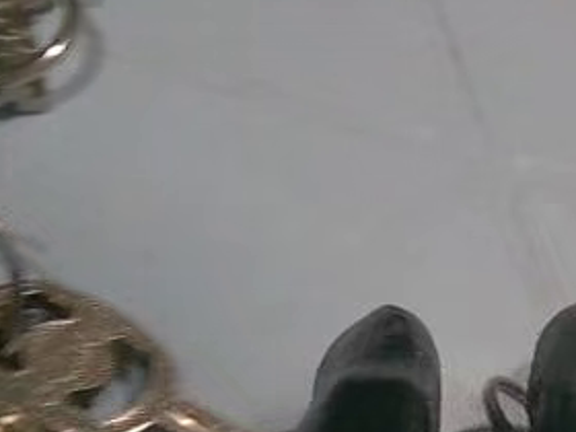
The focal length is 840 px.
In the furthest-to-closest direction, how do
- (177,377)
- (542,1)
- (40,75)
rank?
(542,1) → (40,75) → (177,377)

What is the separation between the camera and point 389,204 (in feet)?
0.482

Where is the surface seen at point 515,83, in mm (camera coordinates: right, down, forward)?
(52, -31, 190)

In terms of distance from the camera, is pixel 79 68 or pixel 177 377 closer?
pixel 177 377

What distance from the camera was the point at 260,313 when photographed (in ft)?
0.398

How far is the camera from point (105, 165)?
134mm

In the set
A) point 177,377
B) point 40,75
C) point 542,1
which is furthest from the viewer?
point 542,1

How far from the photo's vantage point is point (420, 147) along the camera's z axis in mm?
162

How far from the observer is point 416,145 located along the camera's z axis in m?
0.161

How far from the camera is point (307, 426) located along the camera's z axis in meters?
0.081

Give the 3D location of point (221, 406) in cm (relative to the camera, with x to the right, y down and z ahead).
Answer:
(-0.8, 2.5, 10.9)

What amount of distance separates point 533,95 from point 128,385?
0.123m

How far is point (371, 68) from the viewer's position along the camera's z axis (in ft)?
0.573

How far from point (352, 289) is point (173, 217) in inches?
1.15

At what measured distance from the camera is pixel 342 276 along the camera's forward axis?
0.432 ft

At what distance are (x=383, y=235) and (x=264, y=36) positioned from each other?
52 millimetres

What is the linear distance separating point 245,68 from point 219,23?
0.013m

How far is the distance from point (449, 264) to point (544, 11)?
109mm

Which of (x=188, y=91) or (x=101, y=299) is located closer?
(x=101, y=299)

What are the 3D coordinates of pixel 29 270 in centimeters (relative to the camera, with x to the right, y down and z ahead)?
(-3.3, 0.7, 11.4)

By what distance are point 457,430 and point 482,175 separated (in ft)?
0.206

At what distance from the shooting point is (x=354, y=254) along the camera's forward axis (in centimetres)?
13.6
